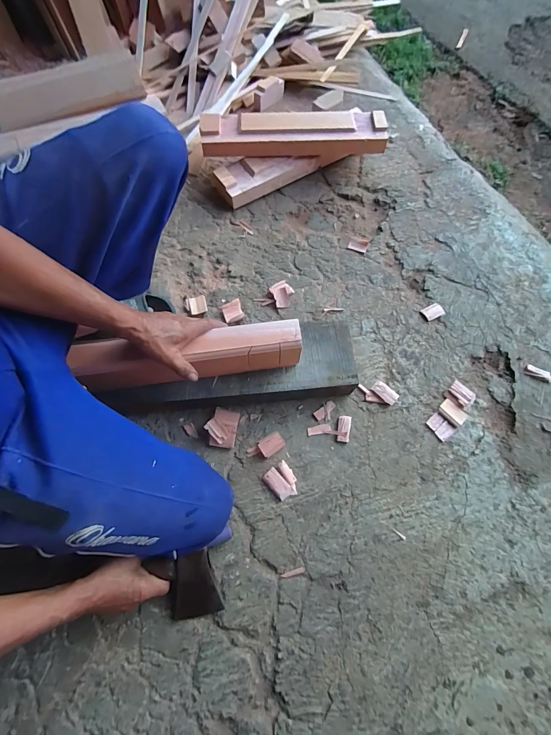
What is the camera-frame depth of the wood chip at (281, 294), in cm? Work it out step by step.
Edges: (277, 282), (288, 307)
Physical span parallel to the image plane ~ 6.5 cm
Apparent span = sqrt((288 - 277)**2 + (307 - 282)**2) = 27 px
Focal length ~ 340 px
Depth = focal length * physical span / apparent span = 340 * 6.5 / 27 = 81.9 cm
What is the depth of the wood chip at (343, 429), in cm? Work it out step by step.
Edges: (345, 415), (342, 443)
Physical span parallel to the image plane ~ 5.6 cm
Apparent span = sqrt((345 - 342)**2 + (443 - 415)**2) = 28 px
Depth = focal length * physical span / apparent span = 340 * 5.6 / 28 = 68.0 cm
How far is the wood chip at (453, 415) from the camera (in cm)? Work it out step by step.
Edges: (440, 404), (464, 422)
Physical span parallel to the image plane ~ 6.1 cm
Apparent span = sqrt((464 - 440)**2 + (422 - 404)**2) = 30 px
Depth = focal length * physical span / apparent span = 340 * 6.1 / 30 = 69.1 cm
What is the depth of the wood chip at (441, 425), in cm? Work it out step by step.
Edges: (429, 418), (451, 436)
Physical span parallel to the image plane ~ 5.9 cm
Apparent span = sqrt((451 - 429)**2 + (436 - 418)**2) = 28 px
Depth = focal length * physical span / apparent span = 340 * 5.9 / 28 = 71.6 cm
